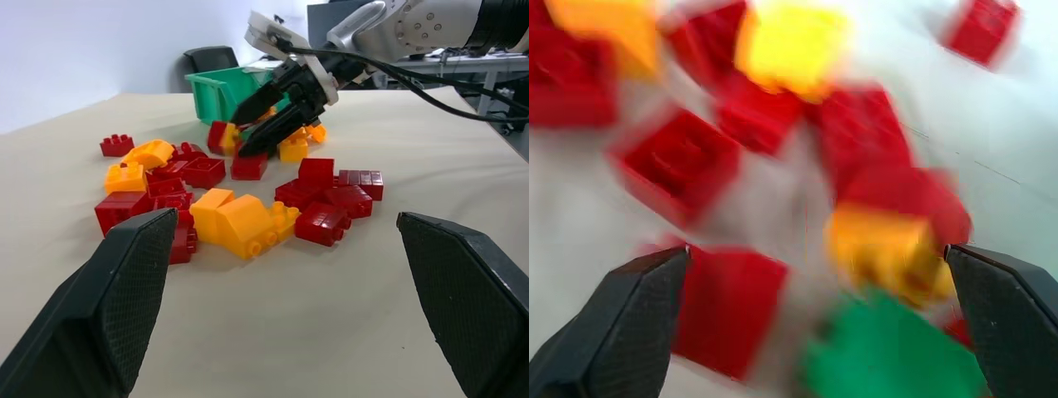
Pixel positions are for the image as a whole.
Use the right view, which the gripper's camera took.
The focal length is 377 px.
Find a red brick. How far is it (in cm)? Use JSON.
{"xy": [727, 308], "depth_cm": 10.2}
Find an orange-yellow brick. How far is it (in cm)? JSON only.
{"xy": [887, 253], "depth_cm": 10.1}
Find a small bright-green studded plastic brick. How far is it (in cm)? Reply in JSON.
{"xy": [897, 378], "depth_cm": 9.5}
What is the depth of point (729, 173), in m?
0.130
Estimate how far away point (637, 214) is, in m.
0.131
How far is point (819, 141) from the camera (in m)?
0.159
